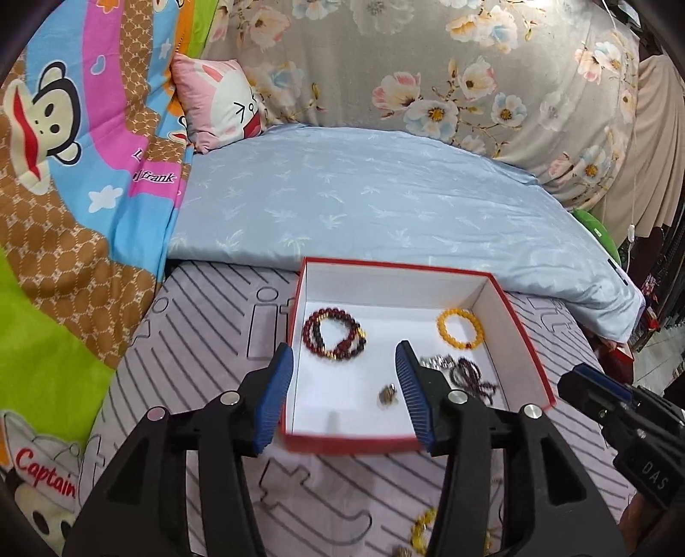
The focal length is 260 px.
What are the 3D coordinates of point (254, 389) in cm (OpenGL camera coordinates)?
(-3.1, -3.9, -8.3)

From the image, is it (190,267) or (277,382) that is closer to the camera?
(277,382)

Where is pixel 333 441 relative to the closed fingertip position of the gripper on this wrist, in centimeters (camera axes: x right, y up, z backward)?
(-0.6, -6.5, -0.9)

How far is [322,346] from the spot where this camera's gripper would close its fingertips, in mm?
136

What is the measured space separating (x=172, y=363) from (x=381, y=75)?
1038 mm

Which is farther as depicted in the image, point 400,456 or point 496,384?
point 496,384

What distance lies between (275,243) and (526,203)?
0.811 meters

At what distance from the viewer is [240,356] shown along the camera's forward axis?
0.244 meters

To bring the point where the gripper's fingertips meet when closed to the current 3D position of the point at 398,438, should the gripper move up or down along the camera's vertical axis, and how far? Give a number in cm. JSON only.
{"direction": "down", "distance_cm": 6.6}

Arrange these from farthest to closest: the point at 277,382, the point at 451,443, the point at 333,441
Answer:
1. the point at 333,441
2. the point at 277,382
3. the point at 451,443

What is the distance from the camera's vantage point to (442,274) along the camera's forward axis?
290 millimetres

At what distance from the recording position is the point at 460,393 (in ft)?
0.248

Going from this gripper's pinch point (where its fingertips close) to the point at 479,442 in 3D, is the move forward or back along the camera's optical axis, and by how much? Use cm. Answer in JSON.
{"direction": "back", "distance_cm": 7.7}

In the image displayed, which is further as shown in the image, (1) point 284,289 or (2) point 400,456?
(1) point 284,289

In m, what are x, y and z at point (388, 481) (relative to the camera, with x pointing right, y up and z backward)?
(0.037, -0.166, -0.166)

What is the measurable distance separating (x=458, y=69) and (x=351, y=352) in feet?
3.427

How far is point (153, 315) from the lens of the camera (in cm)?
25.9

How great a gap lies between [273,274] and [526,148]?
45.86 inches

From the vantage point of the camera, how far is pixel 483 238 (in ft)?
1.398

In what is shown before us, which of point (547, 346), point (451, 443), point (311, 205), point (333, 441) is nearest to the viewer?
point (451, 443)

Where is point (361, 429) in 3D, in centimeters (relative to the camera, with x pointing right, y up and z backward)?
(1.6, -13.1, -20.3)

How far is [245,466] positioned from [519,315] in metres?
0.390

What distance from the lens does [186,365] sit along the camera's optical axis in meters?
0.222

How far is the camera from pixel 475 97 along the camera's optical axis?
759 mm

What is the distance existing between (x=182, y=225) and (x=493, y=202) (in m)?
0.708

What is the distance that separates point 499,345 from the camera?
25.9 cm

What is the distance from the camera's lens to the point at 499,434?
61 millimetres
